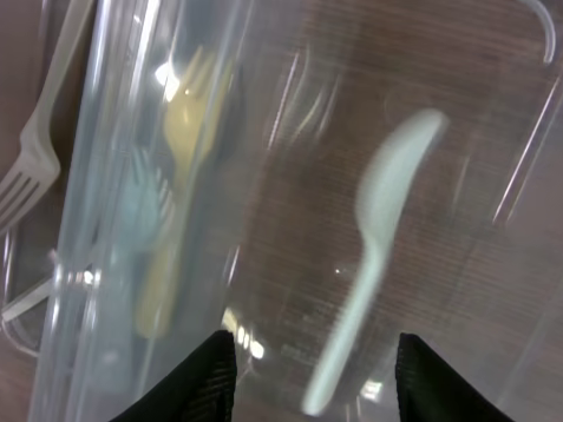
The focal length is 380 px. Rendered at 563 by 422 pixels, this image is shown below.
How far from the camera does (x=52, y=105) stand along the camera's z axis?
0.733 ft

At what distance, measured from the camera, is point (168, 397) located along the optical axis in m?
0.06

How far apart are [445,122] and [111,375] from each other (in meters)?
0.24

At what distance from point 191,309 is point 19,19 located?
185 mm

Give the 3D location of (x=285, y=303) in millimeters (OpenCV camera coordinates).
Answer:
(2, 50, 207)

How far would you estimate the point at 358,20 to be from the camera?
0.560 ft

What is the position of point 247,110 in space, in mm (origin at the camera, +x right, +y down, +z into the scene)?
(-16, -50, 193)

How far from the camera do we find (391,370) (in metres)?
0.20

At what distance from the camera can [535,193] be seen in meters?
0.16

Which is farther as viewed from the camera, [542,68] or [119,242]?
[119,242]

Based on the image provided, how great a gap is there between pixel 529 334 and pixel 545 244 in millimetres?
46

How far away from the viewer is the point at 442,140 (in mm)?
170

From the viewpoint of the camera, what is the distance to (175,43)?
0.20 metres

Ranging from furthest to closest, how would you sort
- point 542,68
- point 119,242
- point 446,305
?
1. point 119,242
2. point 446,305
3. point 542,68

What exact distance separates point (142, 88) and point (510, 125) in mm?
182

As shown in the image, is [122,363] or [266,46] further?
[122,363]

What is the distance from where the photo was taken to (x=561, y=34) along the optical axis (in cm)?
15.0

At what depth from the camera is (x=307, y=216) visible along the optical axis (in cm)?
19.5

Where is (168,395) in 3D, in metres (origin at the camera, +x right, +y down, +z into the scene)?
(-0.018, 0.030, 0.064)

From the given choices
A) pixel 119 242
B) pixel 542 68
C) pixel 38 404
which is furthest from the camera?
pixel 38 404

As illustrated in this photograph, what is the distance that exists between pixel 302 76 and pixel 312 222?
0.234 ft

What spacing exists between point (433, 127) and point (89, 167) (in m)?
0.19

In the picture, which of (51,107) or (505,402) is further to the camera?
(51,107)
